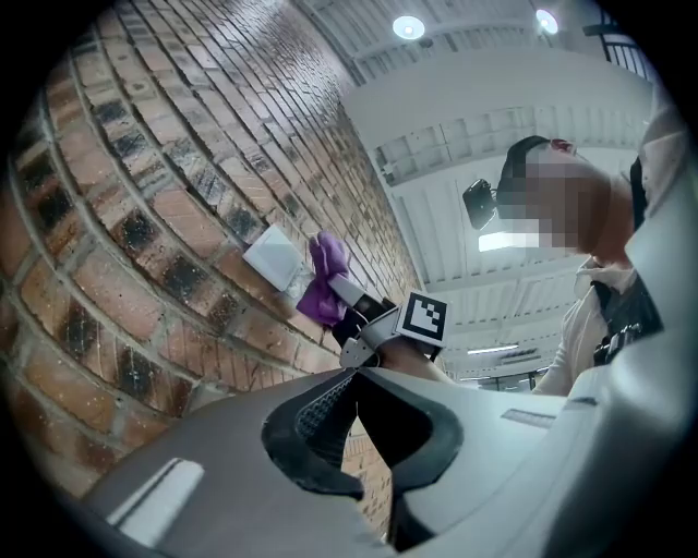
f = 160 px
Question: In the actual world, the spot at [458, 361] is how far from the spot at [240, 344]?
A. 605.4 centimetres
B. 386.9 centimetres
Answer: B. 386.9 centimetres

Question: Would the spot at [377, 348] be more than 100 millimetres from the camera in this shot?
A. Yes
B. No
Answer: A. Yes

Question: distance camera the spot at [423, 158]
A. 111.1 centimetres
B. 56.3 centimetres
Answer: A. 111.1 centimetres

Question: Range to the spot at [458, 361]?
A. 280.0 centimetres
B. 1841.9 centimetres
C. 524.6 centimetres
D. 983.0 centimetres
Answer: A. 280.0 centimetres

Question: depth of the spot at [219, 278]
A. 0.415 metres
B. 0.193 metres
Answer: B. 0.193 metres

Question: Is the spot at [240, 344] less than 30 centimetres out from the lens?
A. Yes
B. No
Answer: A. Yes

